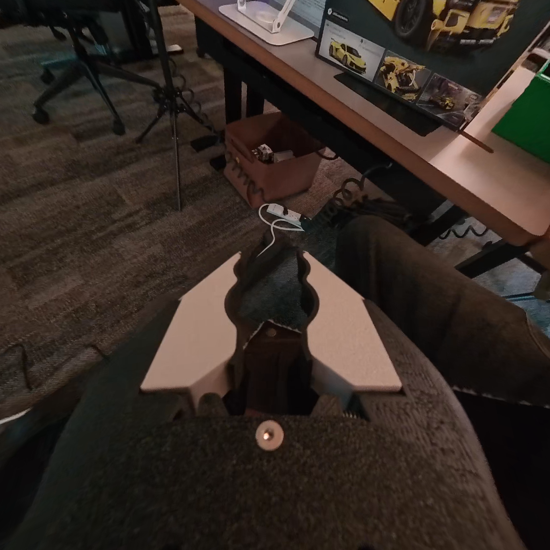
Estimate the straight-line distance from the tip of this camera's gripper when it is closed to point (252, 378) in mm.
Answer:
188

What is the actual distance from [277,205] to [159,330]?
115.9 centimetres

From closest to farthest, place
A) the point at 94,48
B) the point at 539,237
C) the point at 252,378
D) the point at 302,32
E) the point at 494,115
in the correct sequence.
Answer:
the point at 252,378 → the point at 539,237 → the point at 494,115 → the point at 302,32 → the point at 94,48

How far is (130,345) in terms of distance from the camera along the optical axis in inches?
2.91

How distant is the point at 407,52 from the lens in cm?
45.9

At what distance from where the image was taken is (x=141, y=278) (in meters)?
0.953

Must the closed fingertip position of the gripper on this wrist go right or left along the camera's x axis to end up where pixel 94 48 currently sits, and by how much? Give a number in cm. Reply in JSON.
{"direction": "left", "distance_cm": 124.9}

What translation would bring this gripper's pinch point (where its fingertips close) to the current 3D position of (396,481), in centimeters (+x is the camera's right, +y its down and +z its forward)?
(2.3, 5.3, -10.9)

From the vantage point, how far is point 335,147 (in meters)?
0.609

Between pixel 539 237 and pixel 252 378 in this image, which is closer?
pixel 252 378

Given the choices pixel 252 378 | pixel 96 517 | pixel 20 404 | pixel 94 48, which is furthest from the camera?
pixel 94 48

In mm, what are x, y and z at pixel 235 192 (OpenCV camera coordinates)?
(-210, -446, 1241)

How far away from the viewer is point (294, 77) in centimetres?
53.7

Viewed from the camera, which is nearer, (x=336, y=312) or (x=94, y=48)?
(x=336, y=312)

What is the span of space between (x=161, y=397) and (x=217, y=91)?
2113mm

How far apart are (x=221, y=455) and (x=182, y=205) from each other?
1.248 metres

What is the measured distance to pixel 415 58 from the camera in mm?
458

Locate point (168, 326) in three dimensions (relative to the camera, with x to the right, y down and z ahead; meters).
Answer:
(-0.037, 0.018, 0.081)

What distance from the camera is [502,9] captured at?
358mm

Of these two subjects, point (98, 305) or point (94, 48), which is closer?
point (98, 305)

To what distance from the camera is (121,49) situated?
1648 mm

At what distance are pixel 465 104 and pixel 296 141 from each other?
2.963 ft

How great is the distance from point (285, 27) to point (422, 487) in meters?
0.892

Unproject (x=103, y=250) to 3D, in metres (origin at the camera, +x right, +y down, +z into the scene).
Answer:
(-0.731, -0.106, 0.984)

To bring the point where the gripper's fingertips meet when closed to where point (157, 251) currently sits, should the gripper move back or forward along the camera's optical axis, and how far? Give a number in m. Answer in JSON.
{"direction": "forward", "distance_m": 0.864}

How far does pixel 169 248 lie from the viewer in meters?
1.032

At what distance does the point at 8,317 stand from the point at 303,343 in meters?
1.213
